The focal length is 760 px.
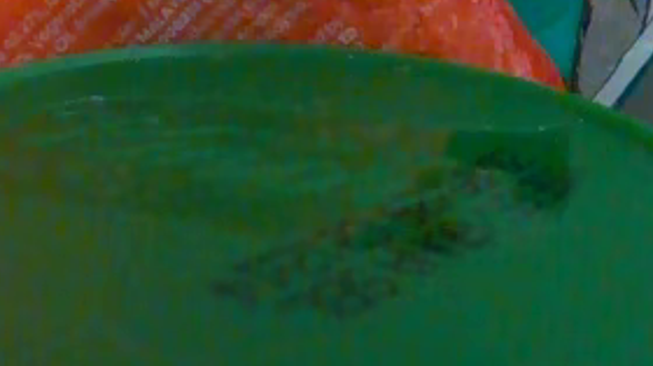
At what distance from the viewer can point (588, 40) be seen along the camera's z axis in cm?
12.1

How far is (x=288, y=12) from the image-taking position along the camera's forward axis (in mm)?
81

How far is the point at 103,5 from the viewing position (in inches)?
2.99

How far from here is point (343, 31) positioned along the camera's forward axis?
83mm

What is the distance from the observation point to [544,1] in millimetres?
115
